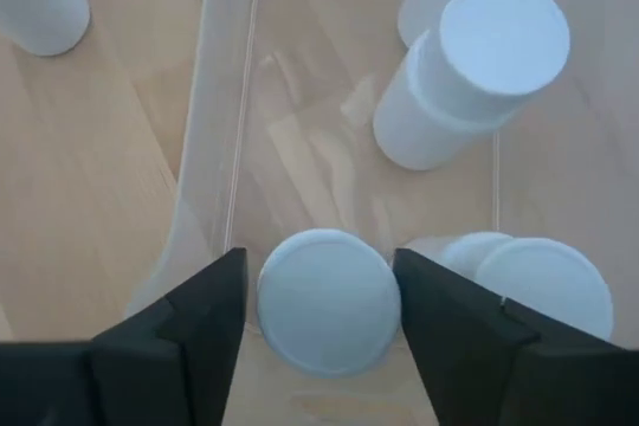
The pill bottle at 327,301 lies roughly 1.8 centimetres from the fingertips.
